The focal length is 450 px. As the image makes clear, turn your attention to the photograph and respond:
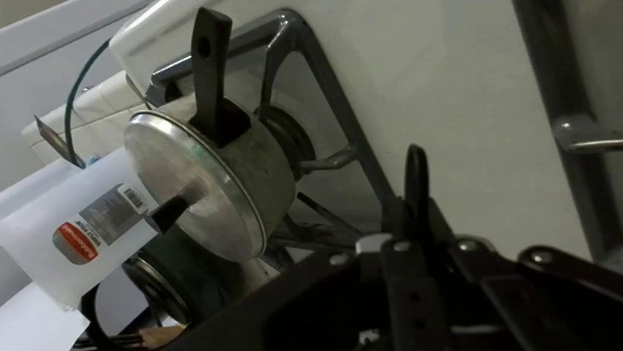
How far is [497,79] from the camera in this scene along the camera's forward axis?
25.5cm

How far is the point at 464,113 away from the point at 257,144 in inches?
6.56

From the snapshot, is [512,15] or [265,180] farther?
[265,180]

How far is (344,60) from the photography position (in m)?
0.323

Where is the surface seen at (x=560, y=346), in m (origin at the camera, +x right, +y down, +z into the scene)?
(0.044, 0.031, 0.079)

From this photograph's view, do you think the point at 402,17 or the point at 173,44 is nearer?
the point at 402,17

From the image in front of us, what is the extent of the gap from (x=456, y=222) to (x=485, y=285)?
257 mm

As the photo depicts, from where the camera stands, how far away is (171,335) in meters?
0.745

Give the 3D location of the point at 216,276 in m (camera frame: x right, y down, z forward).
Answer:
(-0.148, 0.157, 0.715)

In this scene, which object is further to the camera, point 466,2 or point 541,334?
point 466,2

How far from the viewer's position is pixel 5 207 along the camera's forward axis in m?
0.559

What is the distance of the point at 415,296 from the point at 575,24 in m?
0.192

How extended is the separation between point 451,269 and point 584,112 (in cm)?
16.6

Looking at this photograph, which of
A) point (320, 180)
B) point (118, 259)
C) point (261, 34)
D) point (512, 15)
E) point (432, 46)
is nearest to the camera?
point (512, 15)

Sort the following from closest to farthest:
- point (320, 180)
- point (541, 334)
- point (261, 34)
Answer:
1. point (541, 334)
2. point (261, 34)
3. point (320, 180)

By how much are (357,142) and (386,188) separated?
4.7 centimetres

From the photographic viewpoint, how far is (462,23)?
24.9 cm

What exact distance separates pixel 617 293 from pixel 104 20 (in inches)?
58.47

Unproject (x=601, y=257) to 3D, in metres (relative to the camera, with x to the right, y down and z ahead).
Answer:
(0.175, 0.049, 0.267)

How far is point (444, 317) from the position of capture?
9.1cm

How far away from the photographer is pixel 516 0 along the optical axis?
8.63 inches

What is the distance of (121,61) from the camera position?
0.541 meters

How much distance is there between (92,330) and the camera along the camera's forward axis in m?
0.664
